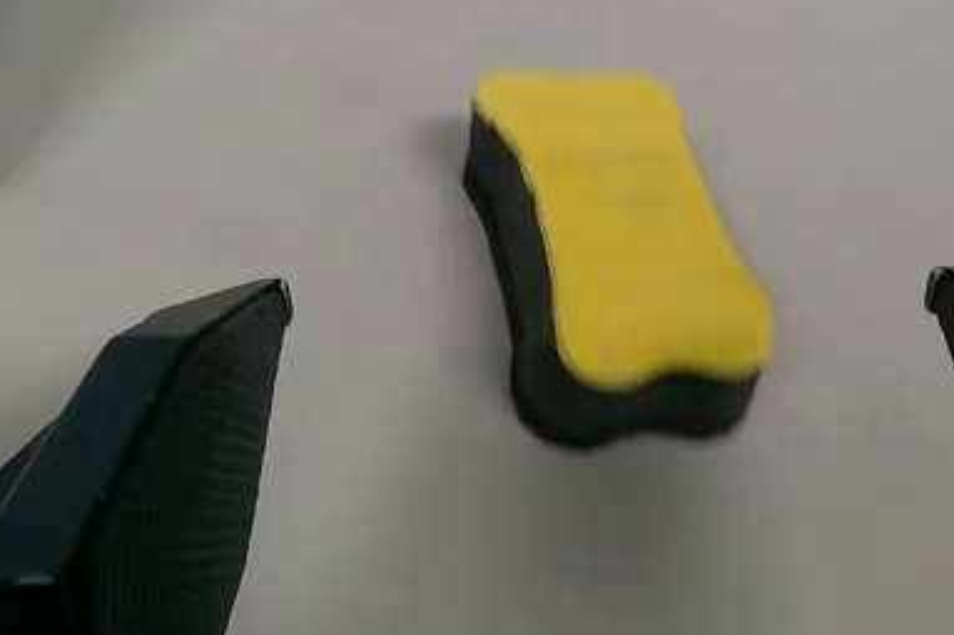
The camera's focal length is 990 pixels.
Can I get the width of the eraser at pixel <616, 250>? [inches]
I'd say 1.5 inches.
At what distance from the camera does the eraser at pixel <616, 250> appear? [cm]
It's roughly 14.9 centimetres from the lens.
